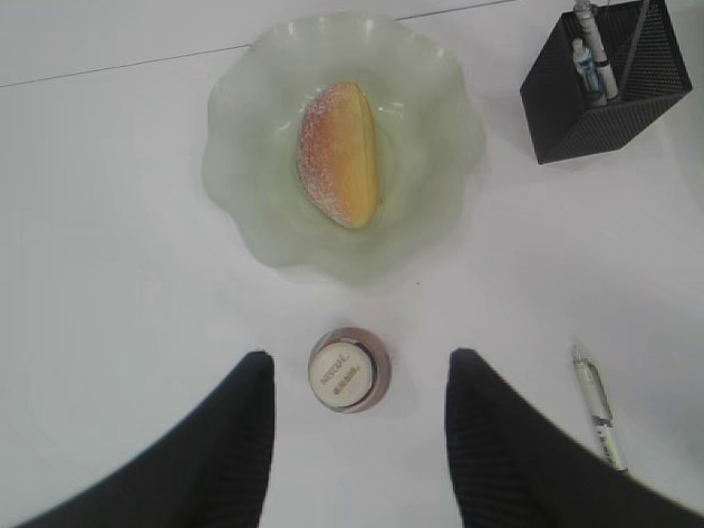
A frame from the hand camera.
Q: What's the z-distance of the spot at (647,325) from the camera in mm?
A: From the lens, the spot at (647,325) is about 440 millimetres away.
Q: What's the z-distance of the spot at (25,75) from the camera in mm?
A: From the lens, the spot at (25,75) is about 507 millimetres away.
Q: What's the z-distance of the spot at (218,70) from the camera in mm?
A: From the lens, the spot at (218,70) is about 498 millimetres away.
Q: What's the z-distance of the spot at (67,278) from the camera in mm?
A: From the lens, the spot at (67,278) is about 472 millimetres away.
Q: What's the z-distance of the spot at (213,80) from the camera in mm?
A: From the lens, the spot at (213,80) is about 496 millimetres away.
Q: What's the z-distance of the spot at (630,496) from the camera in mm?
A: From the lens, the spot at (630,496) is about 69 millimetres away.
